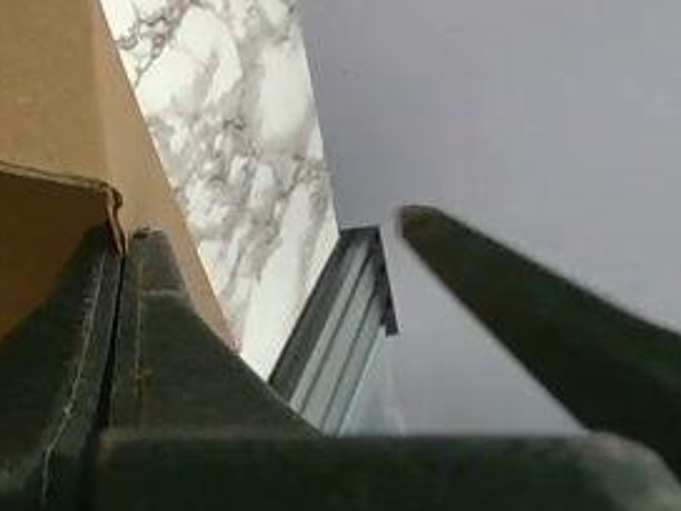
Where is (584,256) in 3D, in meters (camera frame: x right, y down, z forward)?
(0.162, -0.001, 0.704)

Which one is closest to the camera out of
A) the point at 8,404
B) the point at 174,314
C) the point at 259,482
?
the point at 259,482

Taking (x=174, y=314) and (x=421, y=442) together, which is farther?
(x=174, y=314)

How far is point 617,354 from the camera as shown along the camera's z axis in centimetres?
15.9

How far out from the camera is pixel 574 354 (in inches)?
6.55

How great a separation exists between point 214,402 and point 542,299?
90 millimetres

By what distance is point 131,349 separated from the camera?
96 mm

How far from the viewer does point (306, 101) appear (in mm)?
621

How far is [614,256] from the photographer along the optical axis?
2.301 ft

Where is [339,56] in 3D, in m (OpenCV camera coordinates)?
(-0.001, -0.136, 0.670)

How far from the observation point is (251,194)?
522mm

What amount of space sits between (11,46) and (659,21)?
22.08 inches

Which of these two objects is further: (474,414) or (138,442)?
(474,414)

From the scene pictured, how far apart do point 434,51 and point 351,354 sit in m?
0.21

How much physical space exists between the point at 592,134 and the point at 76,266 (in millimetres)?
580

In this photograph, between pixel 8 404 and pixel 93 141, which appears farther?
pixel 93 141

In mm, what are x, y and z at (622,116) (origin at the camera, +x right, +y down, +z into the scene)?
(176, -90, 654)

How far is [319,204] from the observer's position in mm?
640

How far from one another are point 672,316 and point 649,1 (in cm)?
21.7

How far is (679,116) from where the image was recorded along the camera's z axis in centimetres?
64.7

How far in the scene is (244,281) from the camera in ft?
1.66

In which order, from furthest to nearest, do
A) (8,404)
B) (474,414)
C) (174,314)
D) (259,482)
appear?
(474,414) → (174,314) → (8,404) → (259,482)

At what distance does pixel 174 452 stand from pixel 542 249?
2.262 ft
